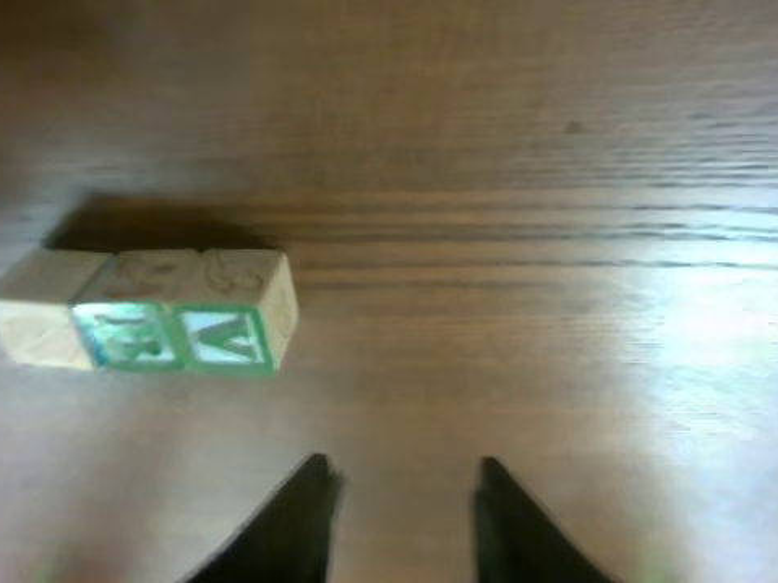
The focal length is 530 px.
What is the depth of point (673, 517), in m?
0.251
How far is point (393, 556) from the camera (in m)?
0.298
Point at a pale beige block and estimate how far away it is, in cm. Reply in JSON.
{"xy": [28, 298], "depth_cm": 16.7}
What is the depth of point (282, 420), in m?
0.235
